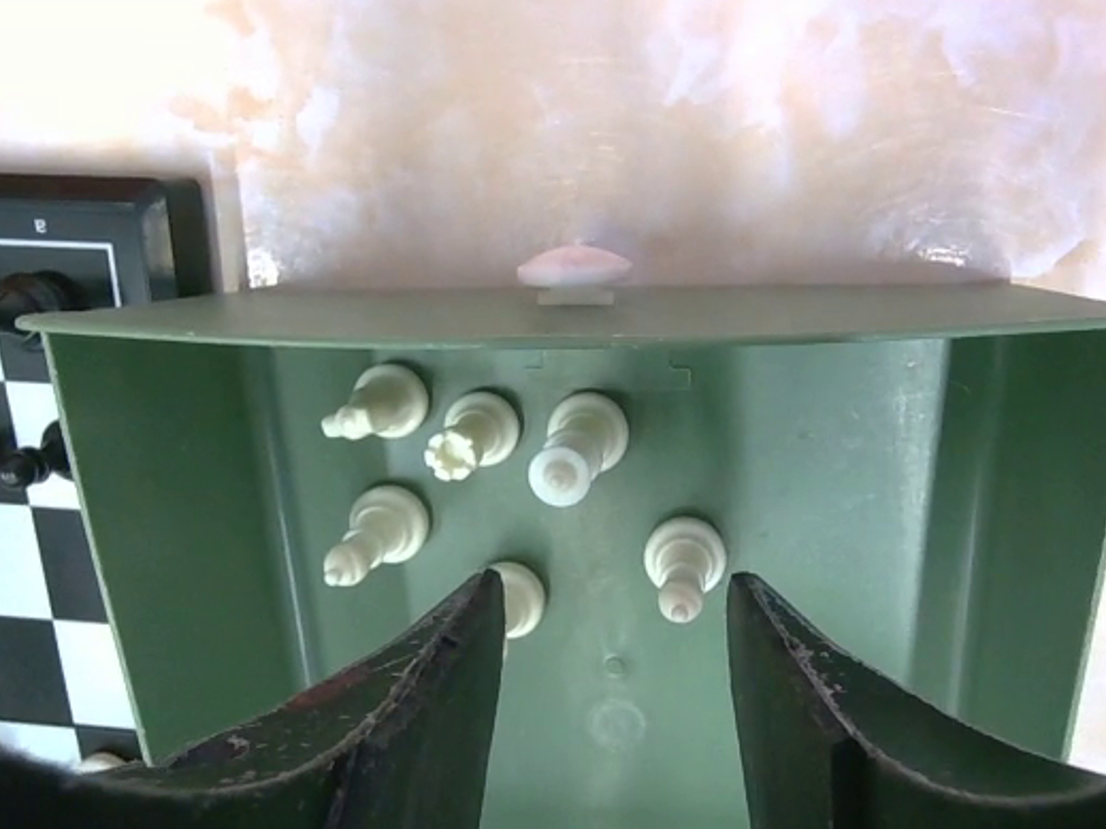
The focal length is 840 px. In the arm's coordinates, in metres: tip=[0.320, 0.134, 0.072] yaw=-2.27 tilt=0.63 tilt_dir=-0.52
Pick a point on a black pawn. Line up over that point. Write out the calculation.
Black pawn: pixel (28, 465)
Going straight down, the gripper lands at: (647, 503)
Offset right in the image ~ -0.134 m
Offset up in the image ~ 0.012 m
Image right, in the arm's axes = (cos(yaw), sin(yaw)) = (cos(-2.27), sin(-2.27)) = (-0.644, -0.765)
Image up, in the arm's axes = (-sin(yaw), cos(yaw)) = (0.765, -0.644)
Move = offset right * image right + offset up * image up = -0.134 * (-0.644, -0.765) + 0.012 * (0.765, -0.644) = (0.095, 0.095) m
New position = tip + move = (0.320, 0.134) + (0.095, 0.095) = (0.415, 0.229) m
Distance to move = sqrt(0.095**2 + 0.095**2) = 0.134 m
Lined up before moving (within 0.02 m)? 0.134 >= 0.02, so no
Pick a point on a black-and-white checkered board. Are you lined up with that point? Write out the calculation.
Black-and-white checkered board: pixel (37, 668)
Going straight down, the gripper lands at: (647, 503)
Offset right in the image ~ -0.163 m
Offset up in the image ~ -0.051 m
Image right, in the arm's axes = (cos(yaw), sin(yaw)) = (cos(-2.27), sin(-2.27)) = (-0.644, -0.765)
Image up, in the arm's axes = (-sin(yaw), cos(yaw)) = (0.765, -0.644)
Move = offset right * image right + offset up * image up = -0.163 * (-0.644, -0.765) + (-0.051) * (0.765, -0.644) = (0.066, 0.158) m
New position = tip + move = (0.320, 0.134) + (0.066, 0.158) = (0.386, 0.292) m
Distance to move = sqrt(0.066**2 + 0.158**2) = 0.171 m
Lined up (within 0.02 m)? 0.171 >= 0.02, so no
